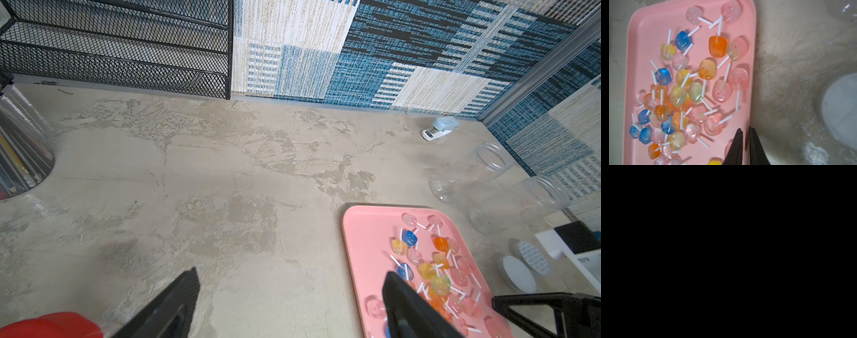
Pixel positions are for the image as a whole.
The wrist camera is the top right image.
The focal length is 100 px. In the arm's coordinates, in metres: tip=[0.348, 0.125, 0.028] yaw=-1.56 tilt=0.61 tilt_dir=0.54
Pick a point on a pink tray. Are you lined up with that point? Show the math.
Pink tray: at (637, 39)
Spot straight below the gripper: (748, 132)
Error right in the picture ≈ -0.206 m
Error up in the picture ≈ 0.120 m
Picture right, in the arm's axes = (cos(yaw), sin(yaw)) = (cos(-1.56), sin(-1.56)) = (0.011, -1.000)
Picture up, in the arm's axes = (-sin(yaw), cos(yaw)) = (1.000, 0.011)
Move = error right × picture right + error up × picture up = -0.206 × (0.011, -1.000) + 0.120 × (1.000, 0.011) = (0.118, 0.207) m
Goal = tip + move = (0.348, 0.125) + (0.118, 0.207) = (0.466, 0.332) m
Length of the move = √(0.118² + 0.207²) = 0.238 m
Lined up (within 0.02 m)? 0.238 ≥ 0.02, so no
